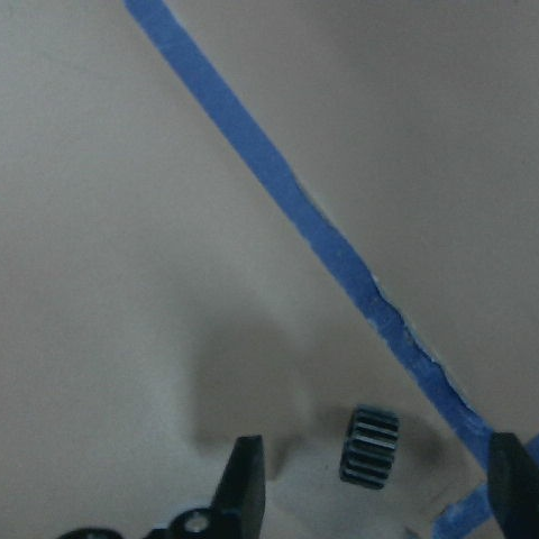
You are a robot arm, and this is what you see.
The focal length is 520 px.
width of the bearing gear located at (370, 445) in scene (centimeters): 1.5
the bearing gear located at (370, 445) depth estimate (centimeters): 14.8
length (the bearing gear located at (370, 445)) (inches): 0.9
